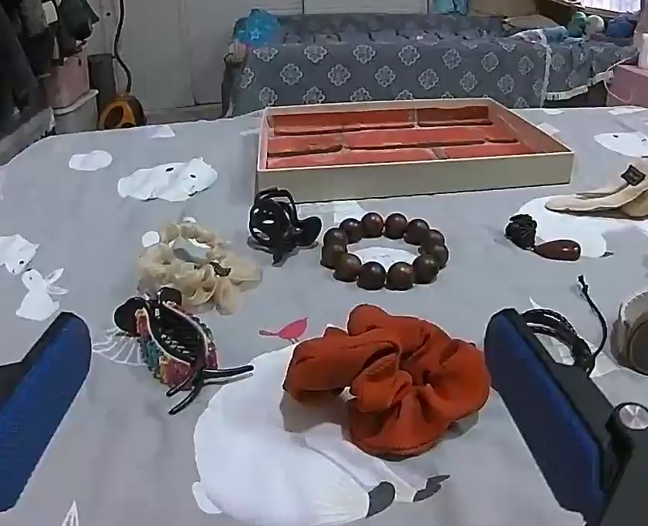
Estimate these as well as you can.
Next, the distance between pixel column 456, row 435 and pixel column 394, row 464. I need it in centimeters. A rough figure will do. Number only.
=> 3
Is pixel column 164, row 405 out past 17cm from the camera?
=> yes
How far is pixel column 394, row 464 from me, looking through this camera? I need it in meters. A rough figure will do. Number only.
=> 0.21
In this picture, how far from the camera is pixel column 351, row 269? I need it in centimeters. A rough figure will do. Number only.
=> 34
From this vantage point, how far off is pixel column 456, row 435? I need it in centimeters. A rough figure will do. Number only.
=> 22
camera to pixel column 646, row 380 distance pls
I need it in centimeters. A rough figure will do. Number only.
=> 23
